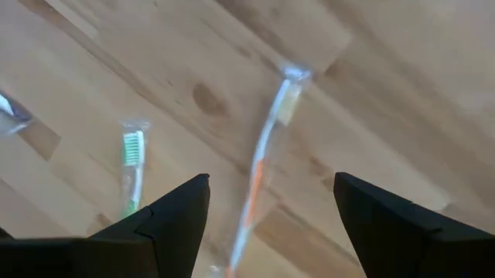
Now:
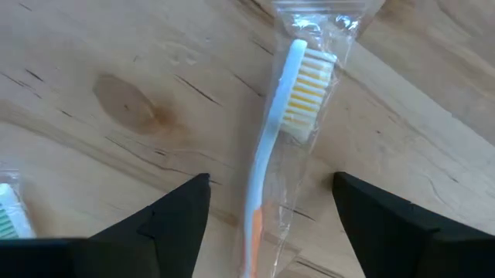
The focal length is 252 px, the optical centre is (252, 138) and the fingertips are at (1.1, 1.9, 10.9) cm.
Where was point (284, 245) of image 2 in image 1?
[269, 190]
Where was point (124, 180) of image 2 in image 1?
[197, 139]
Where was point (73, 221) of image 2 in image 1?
[163, 164]
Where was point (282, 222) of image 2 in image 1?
[271, 175]
